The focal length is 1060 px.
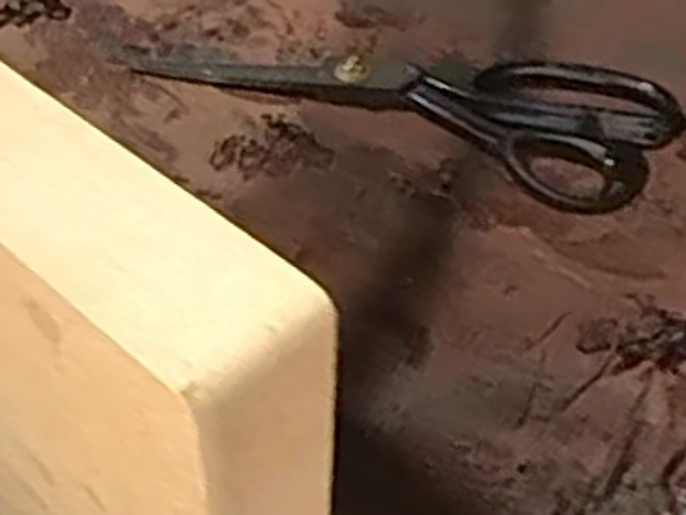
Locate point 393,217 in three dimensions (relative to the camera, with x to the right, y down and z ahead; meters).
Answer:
(0.019, -0.016, 0.432)

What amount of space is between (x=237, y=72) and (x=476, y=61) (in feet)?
0.358

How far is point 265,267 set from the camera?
0.528ft

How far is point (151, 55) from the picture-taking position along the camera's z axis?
508 millimetres

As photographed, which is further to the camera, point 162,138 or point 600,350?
point 162,138

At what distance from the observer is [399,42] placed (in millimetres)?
515

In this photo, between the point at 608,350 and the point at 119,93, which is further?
the point at 119,93

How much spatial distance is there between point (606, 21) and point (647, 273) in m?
0.139

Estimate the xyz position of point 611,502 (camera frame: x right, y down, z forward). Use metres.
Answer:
(0.082, 0.076, 0.341)

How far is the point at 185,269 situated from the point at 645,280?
0.281 meters

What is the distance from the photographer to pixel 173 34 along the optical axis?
0.518m

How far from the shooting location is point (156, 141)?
1.530 ft

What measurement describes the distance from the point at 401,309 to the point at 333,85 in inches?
5.14

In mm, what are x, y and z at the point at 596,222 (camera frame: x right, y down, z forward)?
(99, -13, 438)

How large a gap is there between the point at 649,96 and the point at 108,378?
14.12 inches

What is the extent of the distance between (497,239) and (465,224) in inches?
0.54

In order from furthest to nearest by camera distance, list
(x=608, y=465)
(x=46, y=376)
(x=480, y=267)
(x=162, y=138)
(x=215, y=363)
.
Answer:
(x=162, y=138) → (x=480, y=267) → (x=608, y=465) → (x=46, y=376) → (x=215, y=363)

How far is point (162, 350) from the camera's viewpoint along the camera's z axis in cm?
15.1

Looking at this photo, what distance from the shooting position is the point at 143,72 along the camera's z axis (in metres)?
0.496

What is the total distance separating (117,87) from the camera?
489 millimetres

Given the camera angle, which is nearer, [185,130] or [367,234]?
[367,234]

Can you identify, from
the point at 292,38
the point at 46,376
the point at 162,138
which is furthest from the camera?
the point at 292,38

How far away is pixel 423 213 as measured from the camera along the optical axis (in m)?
0.433
